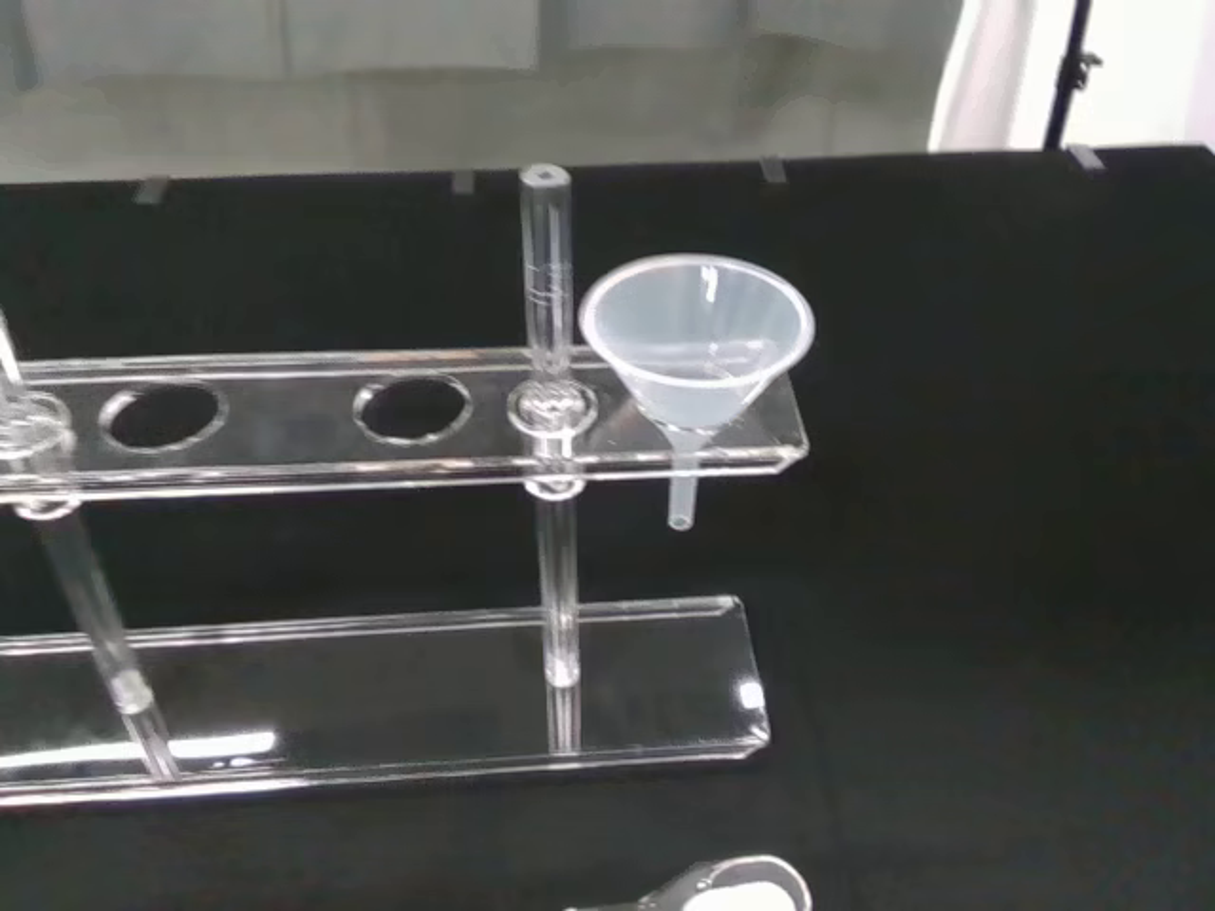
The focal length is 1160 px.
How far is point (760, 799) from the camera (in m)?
0.54
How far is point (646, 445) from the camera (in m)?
0.45
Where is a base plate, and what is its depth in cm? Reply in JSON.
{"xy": [348, 701], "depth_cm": 58.1}
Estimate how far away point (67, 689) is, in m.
0.58
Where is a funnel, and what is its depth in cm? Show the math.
Location: (697, 331)
Edges: (638, 404), (813, 325)
Span in pixels = sqrt((813 - 638)^2 + (404 - 325)^2) = 192 px
Actual span: about 7.5 cm
Depth = focal length * actual span / span in pixels = 1160 * 7.5 / 192 = 45.3 cm
